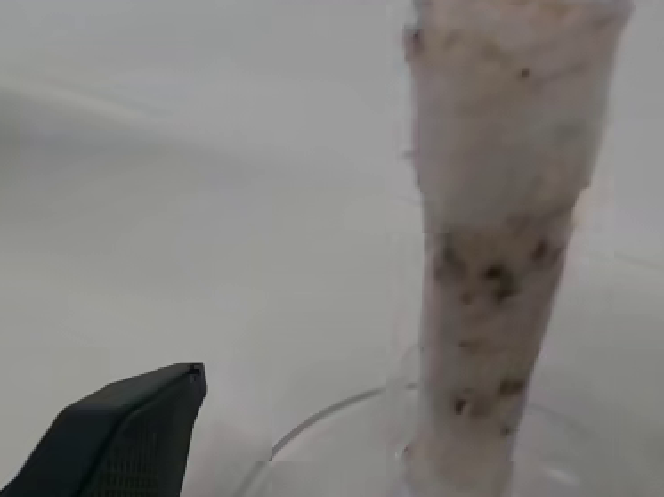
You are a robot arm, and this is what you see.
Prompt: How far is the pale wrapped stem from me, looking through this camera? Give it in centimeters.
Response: 6cm

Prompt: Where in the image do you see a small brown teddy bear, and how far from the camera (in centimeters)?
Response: I can't see the small brown teddy bear here.

